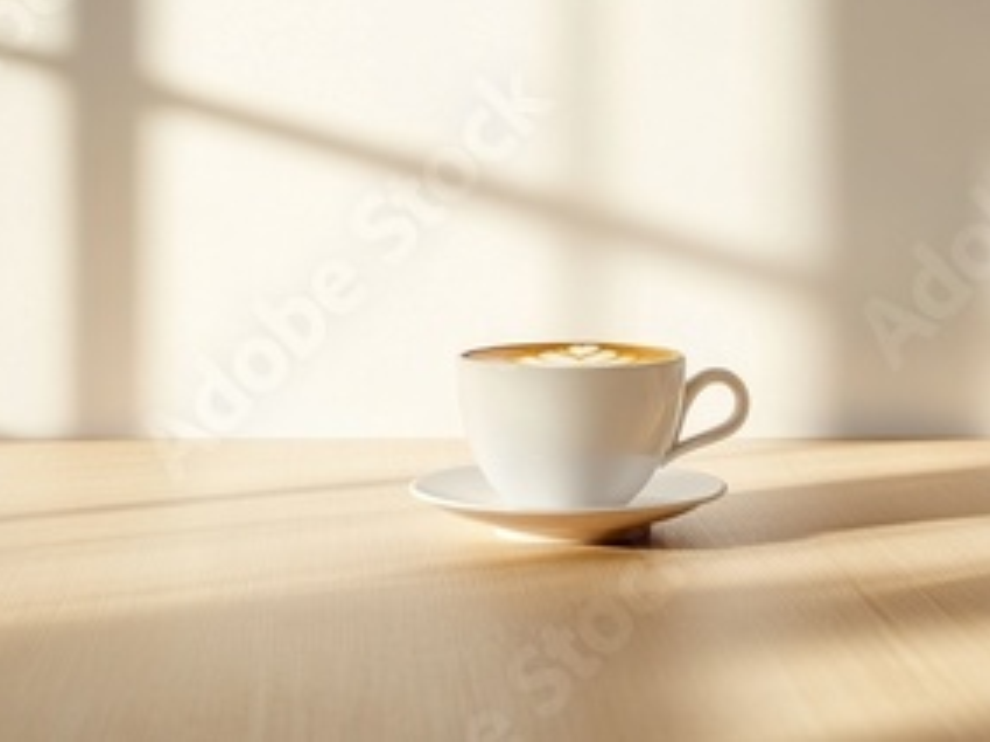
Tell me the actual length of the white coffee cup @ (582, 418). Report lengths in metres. 0.132
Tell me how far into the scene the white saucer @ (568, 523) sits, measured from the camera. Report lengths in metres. 1.557
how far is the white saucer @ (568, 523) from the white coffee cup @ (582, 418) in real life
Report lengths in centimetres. 5.0
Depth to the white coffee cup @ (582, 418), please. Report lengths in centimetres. 156.4
